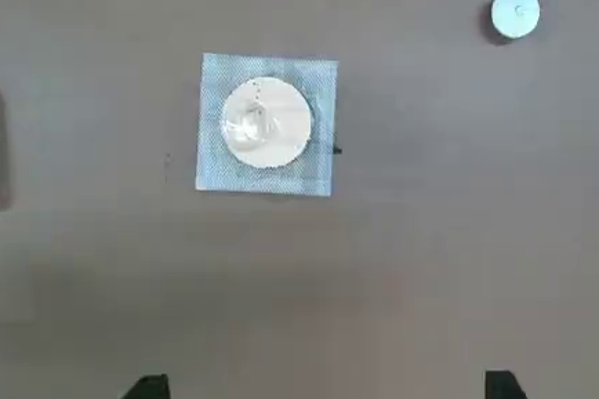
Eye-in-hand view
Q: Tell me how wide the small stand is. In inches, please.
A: 3.3 inches.
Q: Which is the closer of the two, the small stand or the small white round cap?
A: The small stand.
